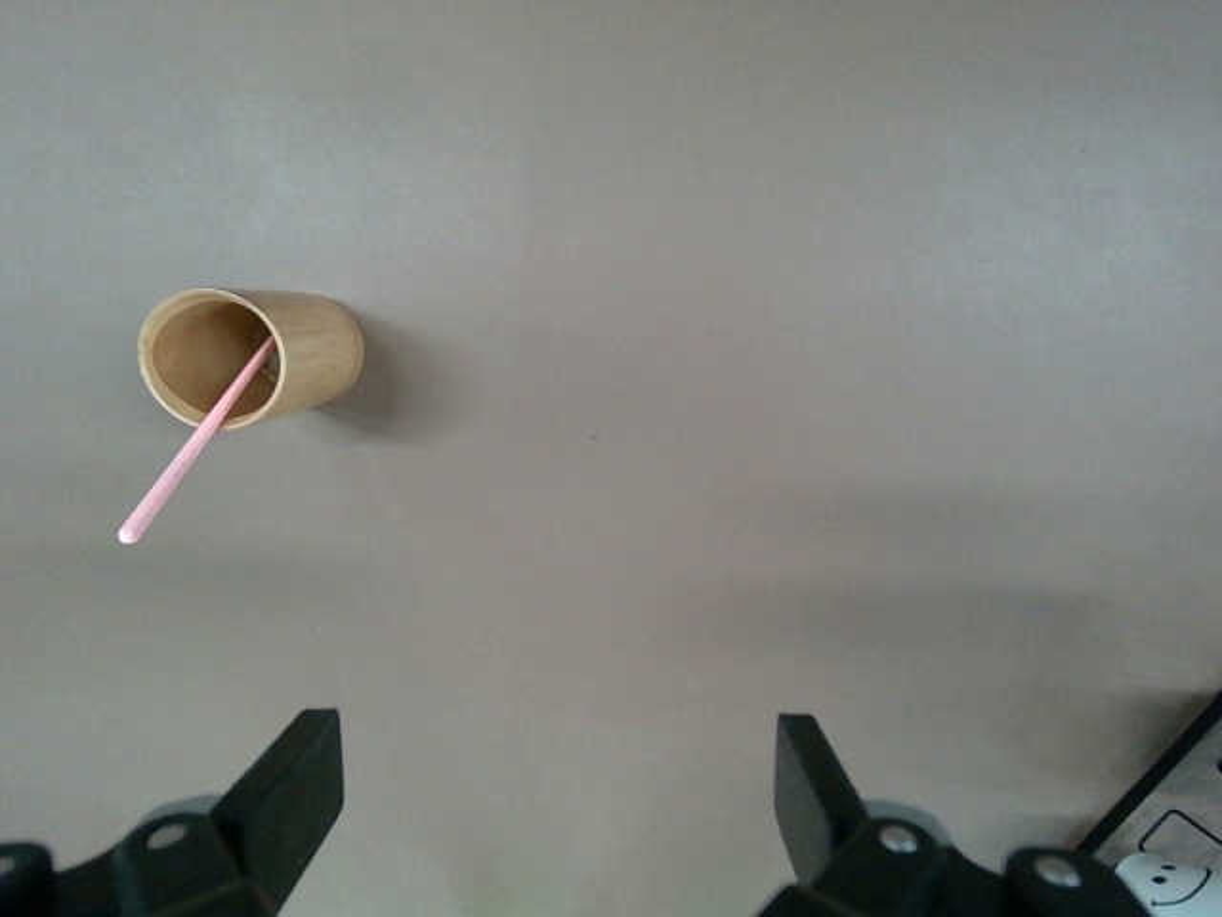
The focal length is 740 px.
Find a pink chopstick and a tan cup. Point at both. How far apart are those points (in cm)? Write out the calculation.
Pink chopstick: at (142, 516), depth ≈ 35.4 cm
Tan cup: at (201, 335), depth ≈ 45.3 cm
Gap in the image plane ≈ 10.8 cm
Depth gap = 45.3 − 35.4 = 9.9 cm
Distance = √(gap in the image plane² + depth gap²) = √(10.8² + 9.9²) = 14.7 cm
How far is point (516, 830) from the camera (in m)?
0.61
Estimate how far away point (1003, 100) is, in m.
0.49
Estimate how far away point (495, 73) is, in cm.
49.0
